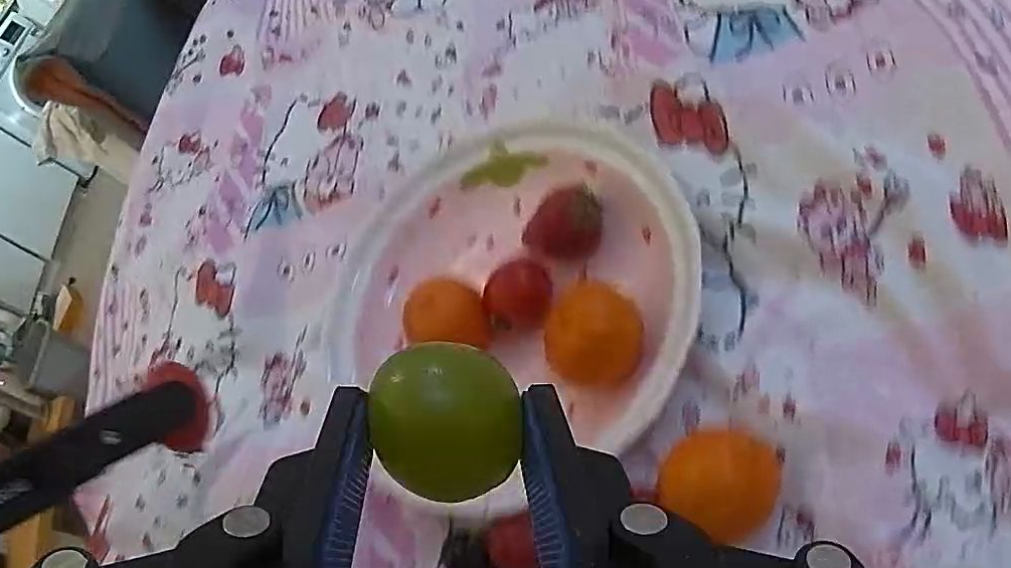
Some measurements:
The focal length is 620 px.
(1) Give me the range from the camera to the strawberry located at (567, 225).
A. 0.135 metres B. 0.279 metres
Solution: B
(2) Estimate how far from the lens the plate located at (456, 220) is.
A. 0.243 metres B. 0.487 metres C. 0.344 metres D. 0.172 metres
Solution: C
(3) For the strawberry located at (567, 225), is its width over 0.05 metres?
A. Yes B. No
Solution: B
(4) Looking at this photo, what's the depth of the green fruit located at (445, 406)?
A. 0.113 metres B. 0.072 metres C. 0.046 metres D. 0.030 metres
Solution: A
